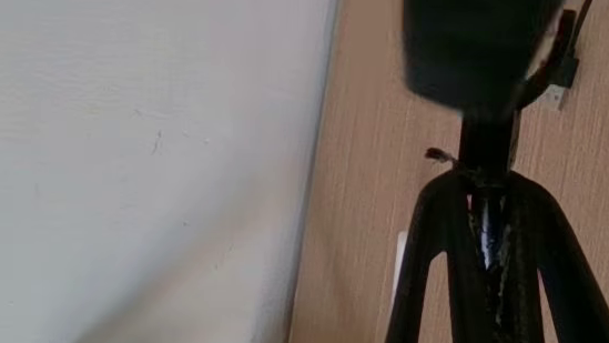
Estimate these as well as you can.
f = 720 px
Seen from the camera, point column 129, row 88 lies at a depth of 43.0 cm.
From the lens, point column 273, row 269 is about 49.5 cm away.
From the viewpoint of this photo, point column 108, row 250 is 43.1 cm away.
Point column 385, row 134 is at a depth of 44.7 cm.
From the viewpoint of this photo, point column 371, row 205 is 45.0 cm away.
